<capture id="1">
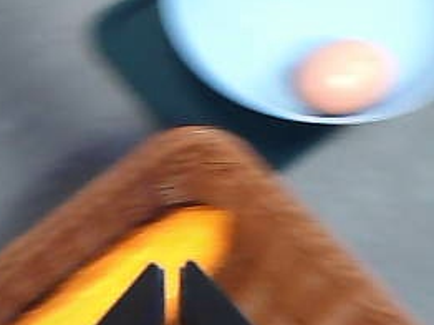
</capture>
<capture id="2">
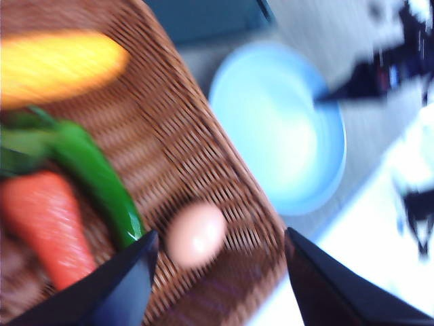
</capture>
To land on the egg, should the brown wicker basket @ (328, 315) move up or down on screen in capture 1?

Up.

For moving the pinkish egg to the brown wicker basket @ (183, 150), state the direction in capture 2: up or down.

Up.

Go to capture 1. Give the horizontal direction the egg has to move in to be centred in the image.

Left.

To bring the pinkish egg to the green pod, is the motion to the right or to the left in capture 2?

Left.

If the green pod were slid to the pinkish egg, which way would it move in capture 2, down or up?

Down.

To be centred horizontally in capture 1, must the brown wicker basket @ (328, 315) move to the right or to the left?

Left.

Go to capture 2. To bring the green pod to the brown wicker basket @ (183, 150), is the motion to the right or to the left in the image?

Right.

